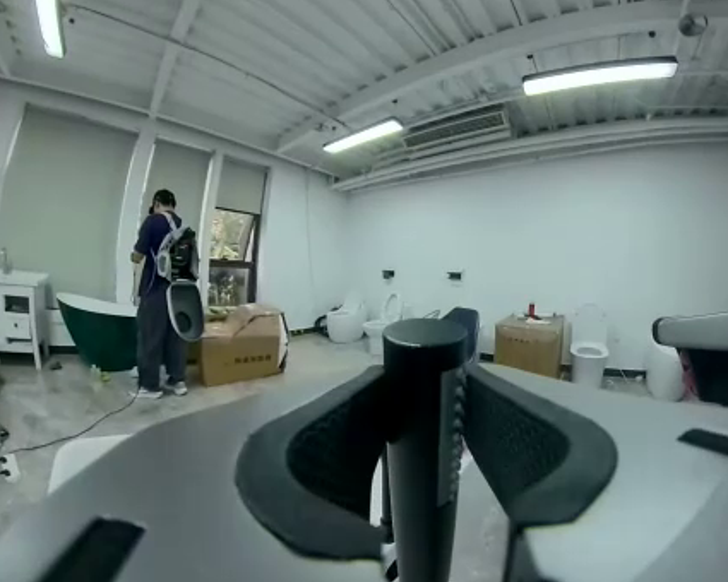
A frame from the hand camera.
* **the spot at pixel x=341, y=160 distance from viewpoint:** 393.5cm
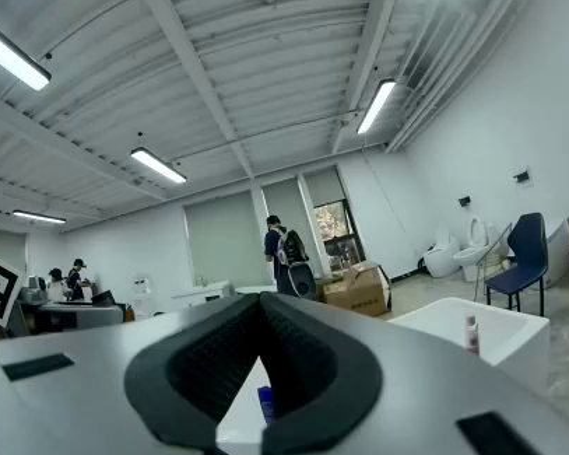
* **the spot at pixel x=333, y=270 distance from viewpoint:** 419.5cm
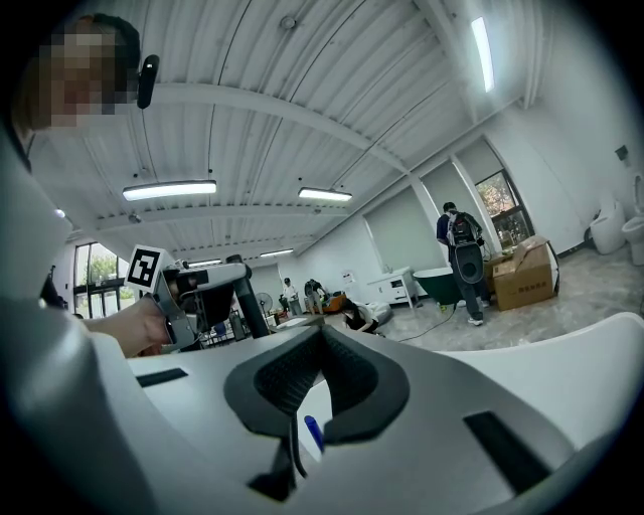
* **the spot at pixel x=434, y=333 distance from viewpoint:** 163.7cm
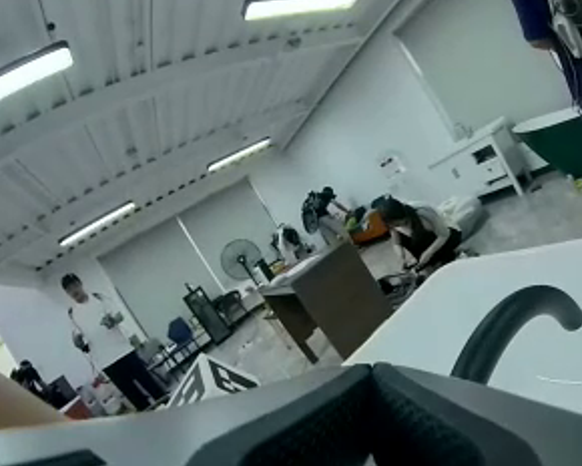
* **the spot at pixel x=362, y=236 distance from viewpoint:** 476.5cm
